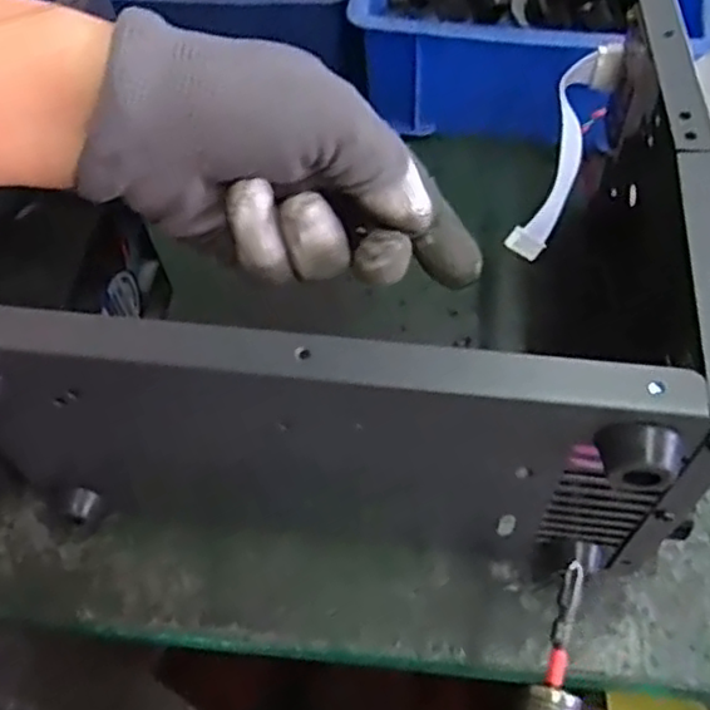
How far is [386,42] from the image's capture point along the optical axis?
43.4cm

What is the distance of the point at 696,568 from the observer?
35.3 cm

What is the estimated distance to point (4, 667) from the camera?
49.0cm

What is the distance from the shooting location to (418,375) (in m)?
0.239

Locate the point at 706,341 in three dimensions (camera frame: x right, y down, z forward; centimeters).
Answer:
(10.6, -0.4, 23.8)

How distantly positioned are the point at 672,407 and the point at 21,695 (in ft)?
1.414

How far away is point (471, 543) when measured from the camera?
1.151 feet

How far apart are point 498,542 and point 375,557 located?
57mm

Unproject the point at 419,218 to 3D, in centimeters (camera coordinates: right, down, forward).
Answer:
(2.3, -4.8, 27.8)

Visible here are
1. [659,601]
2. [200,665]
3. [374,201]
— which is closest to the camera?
[374,201]

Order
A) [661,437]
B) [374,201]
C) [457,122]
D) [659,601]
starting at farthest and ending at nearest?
[457,122], [659,601], [374,201], [661,437]

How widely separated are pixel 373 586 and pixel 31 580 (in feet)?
0.504

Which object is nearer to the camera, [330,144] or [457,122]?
[330,144]

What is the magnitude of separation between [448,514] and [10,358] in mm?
179

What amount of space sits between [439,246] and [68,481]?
192mm

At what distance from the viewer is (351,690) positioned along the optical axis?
88.8 centimetres

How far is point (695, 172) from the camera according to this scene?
0.893ft

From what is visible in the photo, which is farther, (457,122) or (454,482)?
(457,122)

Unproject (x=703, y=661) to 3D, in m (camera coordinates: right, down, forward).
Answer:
(0.145, 0.128, 0.332)

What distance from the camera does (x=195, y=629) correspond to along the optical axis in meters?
0.351

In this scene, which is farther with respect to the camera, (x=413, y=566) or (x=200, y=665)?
(x=200, y=665)

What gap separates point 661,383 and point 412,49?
0.275 meters

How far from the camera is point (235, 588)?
0.356 metres
